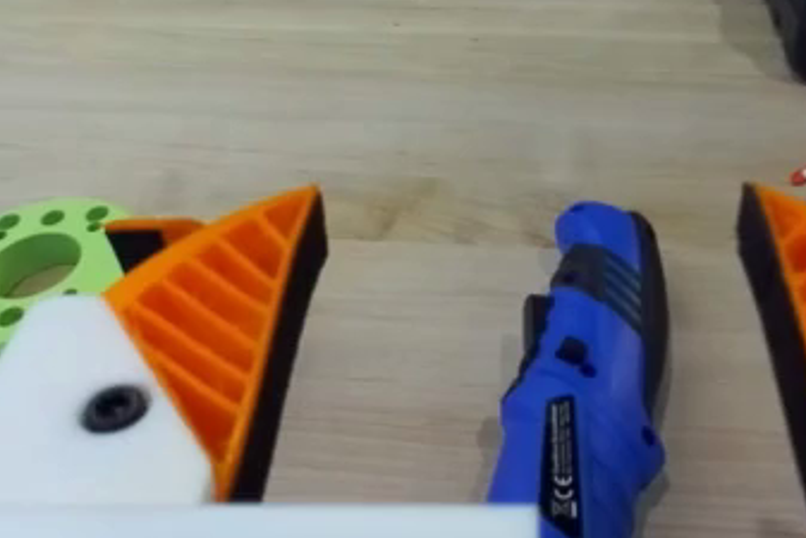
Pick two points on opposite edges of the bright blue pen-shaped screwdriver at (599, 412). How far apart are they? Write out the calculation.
Physical span ≈ 5.2 cm
Edges: (503, 399), (655, 420)
Span in pixels = sqrt((655 - 503)^2 + (420 - 399)^2) = 153 px
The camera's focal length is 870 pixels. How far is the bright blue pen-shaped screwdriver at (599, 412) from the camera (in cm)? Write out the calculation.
Distance from the camera = focal length * physical span / span in pixels = 870 * 5.2 / 153 = 29.6 cm
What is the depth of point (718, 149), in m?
0.456
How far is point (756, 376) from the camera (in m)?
0.347
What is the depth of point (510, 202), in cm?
42.5
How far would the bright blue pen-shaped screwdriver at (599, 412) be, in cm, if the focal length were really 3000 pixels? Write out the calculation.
Distance from the camera = focal length * physical span / span in pixels = 3000 * 5.2 / 153 = 102.0 cm
